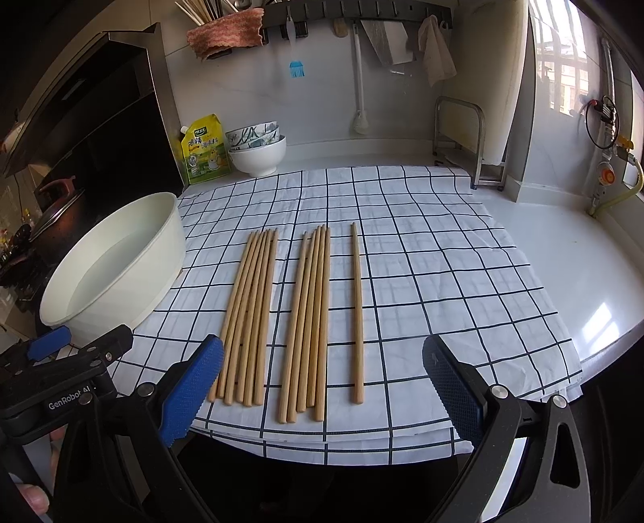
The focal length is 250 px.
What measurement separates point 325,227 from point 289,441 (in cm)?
26.3

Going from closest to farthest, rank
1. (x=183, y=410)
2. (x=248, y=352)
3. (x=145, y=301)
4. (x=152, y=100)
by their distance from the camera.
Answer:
(x=183, y=410) < (x=248, y=352) < (x=145, y=301) < (x=152, y=100)

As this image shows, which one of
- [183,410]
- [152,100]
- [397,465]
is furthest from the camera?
[152,100]

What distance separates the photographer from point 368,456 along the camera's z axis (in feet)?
0.454

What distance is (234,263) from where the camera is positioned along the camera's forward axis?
30.2cm

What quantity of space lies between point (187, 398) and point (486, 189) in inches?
21.43

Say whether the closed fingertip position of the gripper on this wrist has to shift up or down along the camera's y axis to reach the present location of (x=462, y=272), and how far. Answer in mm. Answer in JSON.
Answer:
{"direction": "up", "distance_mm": 40}

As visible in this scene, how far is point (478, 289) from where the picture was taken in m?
0.230

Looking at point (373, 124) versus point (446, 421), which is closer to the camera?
point (446, 421)

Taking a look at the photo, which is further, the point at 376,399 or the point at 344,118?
the point at 344,118

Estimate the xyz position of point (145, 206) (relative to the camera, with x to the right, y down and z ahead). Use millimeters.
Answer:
(-325, -125, 356)

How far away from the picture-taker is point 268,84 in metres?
0.456

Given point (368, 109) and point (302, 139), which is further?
point (302, 139)

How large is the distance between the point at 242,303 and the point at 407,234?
22.1 cm

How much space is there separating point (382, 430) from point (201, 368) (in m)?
0.133

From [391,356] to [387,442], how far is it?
7.3 cm

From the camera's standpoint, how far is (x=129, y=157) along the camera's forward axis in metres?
0.468

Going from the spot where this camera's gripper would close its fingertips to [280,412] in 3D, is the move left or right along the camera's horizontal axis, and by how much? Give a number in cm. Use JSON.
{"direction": "left", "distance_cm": 3.4}

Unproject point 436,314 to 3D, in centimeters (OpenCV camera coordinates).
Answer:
(10.7, 3.7, 21.7)

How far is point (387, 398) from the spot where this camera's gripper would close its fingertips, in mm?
83

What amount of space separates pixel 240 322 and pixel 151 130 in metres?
0.576

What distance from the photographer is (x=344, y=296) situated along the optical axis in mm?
248

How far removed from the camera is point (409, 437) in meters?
0.142

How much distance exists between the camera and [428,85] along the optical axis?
0.432 metres

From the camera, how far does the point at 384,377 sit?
0.591 ft

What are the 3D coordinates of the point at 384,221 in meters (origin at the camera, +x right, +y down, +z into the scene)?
(0.087, -0.077, 0.339)

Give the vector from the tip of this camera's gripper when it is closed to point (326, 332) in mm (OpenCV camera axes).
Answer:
(2, 15, 86)
